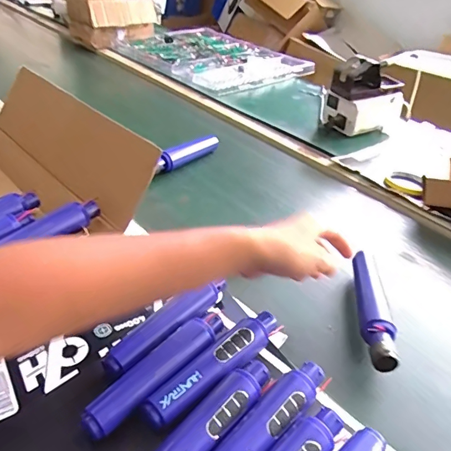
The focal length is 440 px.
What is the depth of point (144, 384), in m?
0.43
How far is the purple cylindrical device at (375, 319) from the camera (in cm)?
55.0
